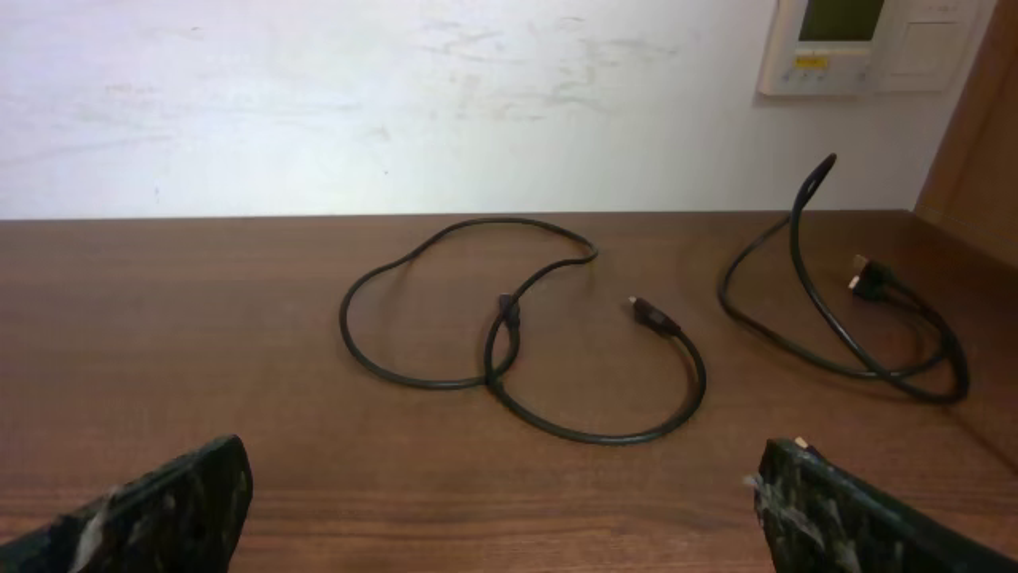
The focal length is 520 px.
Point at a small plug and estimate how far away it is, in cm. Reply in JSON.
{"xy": [648, 315], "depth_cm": 42.1}
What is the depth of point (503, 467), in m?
0.301
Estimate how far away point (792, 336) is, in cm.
41.3
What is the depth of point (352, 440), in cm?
31.7
